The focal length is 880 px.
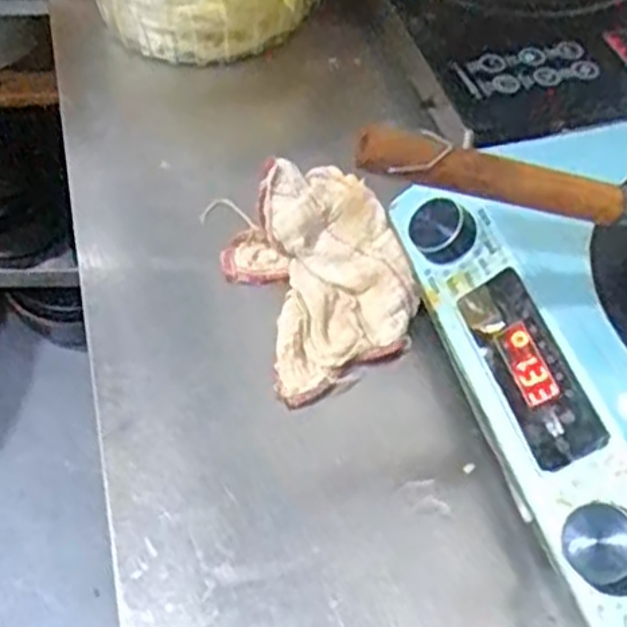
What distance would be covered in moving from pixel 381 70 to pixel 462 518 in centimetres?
42.5

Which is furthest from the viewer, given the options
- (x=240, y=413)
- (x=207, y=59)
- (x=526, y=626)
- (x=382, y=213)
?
(x=207, y=59)

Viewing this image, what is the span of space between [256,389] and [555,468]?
184 millimetres

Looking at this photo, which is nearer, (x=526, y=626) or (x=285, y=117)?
(x=526, y=626)

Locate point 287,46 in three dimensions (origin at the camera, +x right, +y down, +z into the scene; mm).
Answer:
(-23, -235, 767)

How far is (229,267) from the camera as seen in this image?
62.3cm

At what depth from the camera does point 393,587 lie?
50.3 cm

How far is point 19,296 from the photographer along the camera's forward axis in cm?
155.9

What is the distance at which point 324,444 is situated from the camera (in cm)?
54.7

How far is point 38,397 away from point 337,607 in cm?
116.9

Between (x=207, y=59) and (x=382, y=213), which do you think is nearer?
(x=382, y=213)

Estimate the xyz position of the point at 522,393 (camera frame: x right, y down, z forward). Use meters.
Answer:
(0.120, 0.046, 0.524)

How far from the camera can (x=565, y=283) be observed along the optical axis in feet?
1.831

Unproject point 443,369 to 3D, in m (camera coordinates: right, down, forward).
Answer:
(0.083, 0.035, 0.578)

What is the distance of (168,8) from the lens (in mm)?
701

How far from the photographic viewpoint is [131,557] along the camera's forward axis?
19.96 inches

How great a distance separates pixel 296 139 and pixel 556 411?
1.226 feet

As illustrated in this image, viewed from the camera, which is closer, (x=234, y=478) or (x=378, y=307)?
(x=234, y=478)

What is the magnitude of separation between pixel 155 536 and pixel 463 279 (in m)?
0.248

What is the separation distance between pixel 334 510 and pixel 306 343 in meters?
0.115

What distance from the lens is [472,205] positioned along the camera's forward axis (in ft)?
1.921

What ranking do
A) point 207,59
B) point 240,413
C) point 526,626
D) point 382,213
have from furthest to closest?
1. point 207,59
2. point 382,213
3. point 240,413
4. point 526,626

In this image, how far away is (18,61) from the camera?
1.258 m
